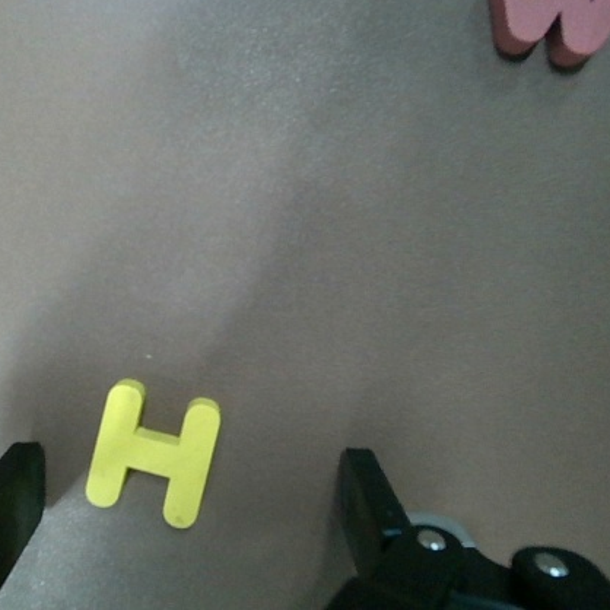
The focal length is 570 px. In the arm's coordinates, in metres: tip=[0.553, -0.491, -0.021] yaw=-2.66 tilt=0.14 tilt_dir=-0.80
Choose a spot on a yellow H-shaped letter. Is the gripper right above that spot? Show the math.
Yellow H-shaped letter: pixel (127, 445)
Going straight down, the gripper lands at: (192, 479)
Error right in the image ≈ -0.014 m
Error up in the image ≈ 0.016 m
Image right, in the arm's axes = (cos(yaw), sin(yaw)) = (cos(-2.66), sin(-2.66)) = (-0.886, -0.463)
Image up, in the arm's axes = (-sin(yaw), cos(yaw)) = (0.463, -0.886)
Move = error right · image right + error up · image up = -0.014 · (-0.886, -0.463) + 0.016 · (0.463, -0.886) = (0.020, -0.008) m
New position = tip + move = (0.553, -0.491) + (0.020, -0.008) = (0.573, -0.499) m
Distance to move = √(0.020² + (-0.008)²) = 0.022 m
Lined up (within 0.02 m)? 0.022 ≥ 0.02, so no
